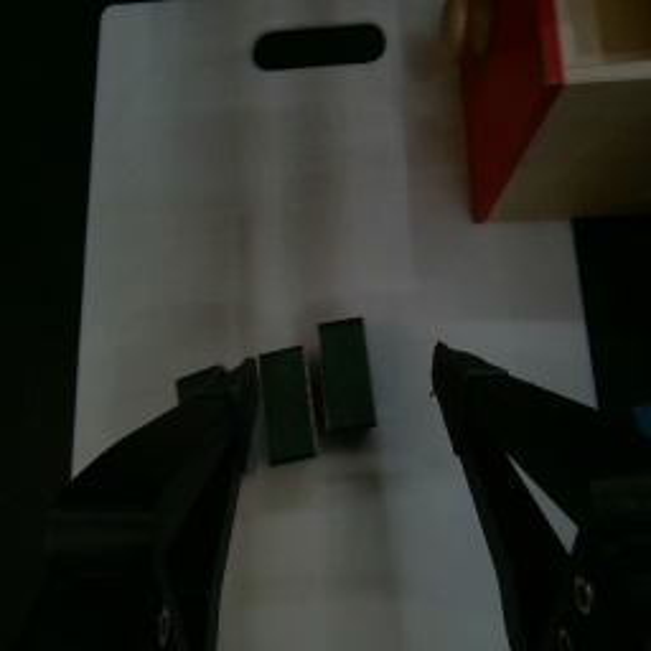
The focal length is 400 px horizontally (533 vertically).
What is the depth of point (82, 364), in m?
0.212
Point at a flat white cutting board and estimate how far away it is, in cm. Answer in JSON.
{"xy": [181, 156], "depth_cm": 23.1}
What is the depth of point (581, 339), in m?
0.210
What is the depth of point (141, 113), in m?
0.236
